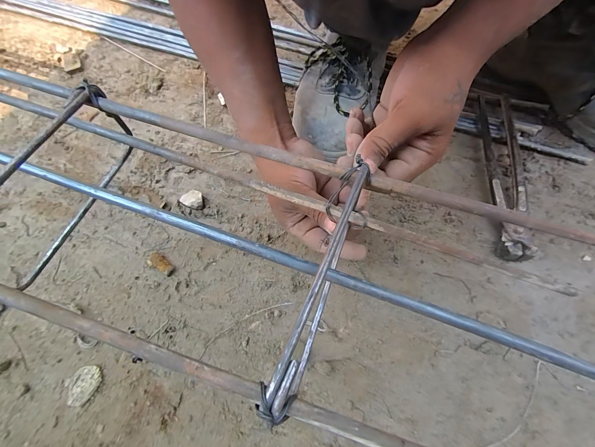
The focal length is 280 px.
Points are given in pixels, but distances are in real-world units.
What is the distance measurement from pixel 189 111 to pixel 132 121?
0.08 metres

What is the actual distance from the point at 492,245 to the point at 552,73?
268 mm

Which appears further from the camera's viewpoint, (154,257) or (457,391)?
(154,257)

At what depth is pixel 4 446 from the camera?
252 mm

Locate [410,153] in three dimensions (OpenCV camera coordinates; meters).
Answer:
(0.085, -0.053, 0.214)

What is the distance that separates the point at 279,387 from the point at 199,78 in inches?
19.18

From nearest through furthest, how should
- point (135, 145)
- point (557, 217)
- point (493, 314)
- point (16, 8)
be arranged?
1. point (135, 145)
2. point (493, 314)
3. point (557, 217)
4. point (16, 8)

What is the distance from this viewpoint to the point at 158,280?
317 millimetres

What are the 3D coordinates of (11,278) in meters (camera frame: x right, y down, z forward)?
(-0.323, 0.062, 0.320)

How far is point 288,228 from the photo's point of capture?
28.3 cm

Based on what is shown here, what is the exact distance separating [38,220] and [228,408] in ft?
1.06

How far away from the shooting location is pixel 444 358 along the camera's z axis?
11.01 inches

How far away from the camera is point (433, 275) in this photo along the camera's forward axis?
12.57 inches

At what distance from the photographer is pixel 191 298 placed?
307 mm

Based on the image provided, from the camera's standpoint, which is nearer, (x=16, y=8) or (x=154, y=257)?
(x=154, y=257)

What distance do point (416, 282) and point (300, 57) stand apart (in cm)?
41.2

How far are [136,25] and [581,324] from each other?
0.79m

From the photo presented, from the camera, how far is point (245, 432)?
25.5 cm

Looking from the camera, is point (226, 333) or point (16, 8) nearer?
point (226, 333)

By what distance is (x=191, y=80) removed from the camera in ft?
1.53

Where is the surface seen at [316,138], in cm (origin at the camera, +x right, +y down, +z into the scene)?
(2.3, -10.2, 34.2)

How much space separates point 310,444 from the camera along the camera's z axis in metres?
0.25

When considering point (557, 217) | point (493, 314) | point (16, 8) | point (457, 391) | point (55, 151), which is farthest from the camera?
point (16, 8)
